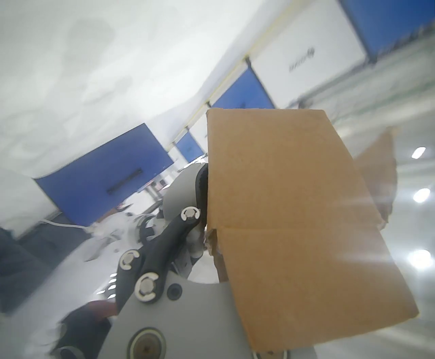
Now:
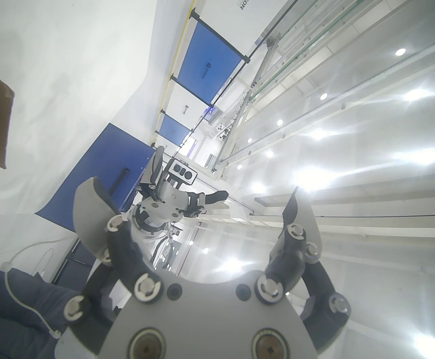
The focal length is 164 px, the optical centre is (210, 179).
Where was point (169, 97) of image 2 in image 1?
[197, 118]
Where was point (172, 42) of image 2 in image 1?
[219, 75]
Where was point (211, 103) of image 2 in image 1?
hidden
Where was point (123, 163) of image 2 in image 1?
[139, 164]
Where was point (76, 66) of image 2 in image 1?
[144, 66]
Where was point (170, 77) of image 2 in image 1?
[205, 103]
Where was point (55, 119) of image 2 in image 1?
[101, 103]
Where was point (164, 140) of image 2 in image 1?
[177, 153]
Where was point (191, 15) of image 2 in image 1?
[244, 60]
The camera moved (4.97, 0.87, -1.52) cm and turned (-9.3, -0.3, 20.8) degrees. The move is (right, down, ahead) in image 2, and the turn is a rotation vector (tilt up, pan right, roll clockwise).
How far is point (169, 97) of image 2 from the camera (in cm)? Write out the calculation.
Same point in image 1: (197, 118)
Lens distortion: small
With the camera's turn undone = (197, 118) rotated by (9.3, 0.3, -20.8) degrees = (170, 96)
Shift in x = 170 - 169 = 1 px, too small to triangulate
Estimated depth ≈ 406.1 cm
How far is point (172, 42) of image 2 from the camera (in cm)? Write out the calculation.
Same point in image 1: (219, 75)
Lens distortion: too large to triangulate
Estimated depth ≈ 247.9 cm
